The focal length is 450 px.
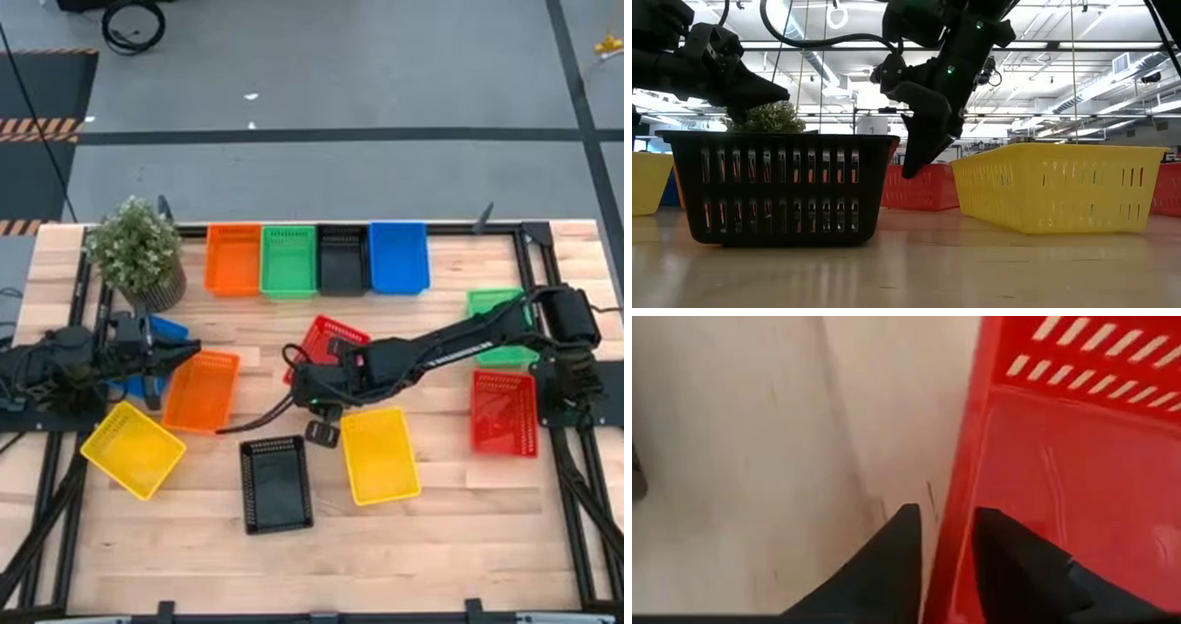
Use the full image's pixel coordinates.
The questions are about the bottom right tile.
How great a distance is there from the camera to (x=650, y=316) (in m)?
0.15

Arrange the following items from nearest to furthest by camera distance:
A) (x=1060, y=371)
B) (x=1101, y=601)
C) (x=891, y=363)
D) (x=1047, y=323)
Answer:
1. (x=1101, y=601)
2. (x=1047, y=323)
3. (x=1060, y=371)
4. (x=891, y=363)

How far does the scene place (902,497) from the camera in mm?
150

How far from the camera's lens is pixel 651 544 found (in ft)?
0.47

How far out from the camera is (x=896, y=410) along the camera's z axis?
0.494 feet

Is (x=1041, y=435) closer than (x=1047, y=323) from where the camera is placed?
No

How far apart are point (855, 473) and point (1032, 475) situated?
0.187ft

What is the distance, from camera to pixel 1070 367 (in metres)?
0.12

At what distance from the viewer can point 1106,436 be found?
0.14m

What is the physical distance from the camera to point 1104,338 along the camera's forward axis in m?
0.10

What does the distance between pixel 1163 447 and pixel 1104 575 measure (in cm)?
4.6

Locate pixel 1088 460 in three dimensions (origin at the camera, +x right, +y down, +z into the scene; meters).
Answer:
(0.059, -0.003, 0.143)

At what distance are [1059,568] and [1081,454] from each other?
3.10 inches

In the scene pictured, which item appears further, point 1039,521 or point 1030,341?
point 1039,521

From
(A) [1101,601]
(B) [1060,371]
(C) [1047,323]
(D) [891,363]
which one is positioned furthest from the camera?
(D) [891,363]

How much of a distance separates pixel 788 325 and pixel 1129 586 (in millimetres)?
141

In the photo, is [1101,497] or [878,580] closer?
[878,580]

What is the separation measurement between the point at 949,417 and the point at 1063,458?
40 millimetres

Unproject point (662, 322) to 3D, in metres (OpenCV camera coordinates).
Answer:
(-0.082, -0.050, 0.147)

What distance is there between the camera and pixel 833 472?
0.488 feet

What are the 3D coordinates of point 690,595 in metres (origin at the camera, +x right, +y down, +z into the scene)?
(-0.069, 0.040, 0.145)

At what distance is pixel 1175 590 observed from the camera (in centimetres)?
14.4

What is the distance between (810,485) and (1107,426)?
0.10 m
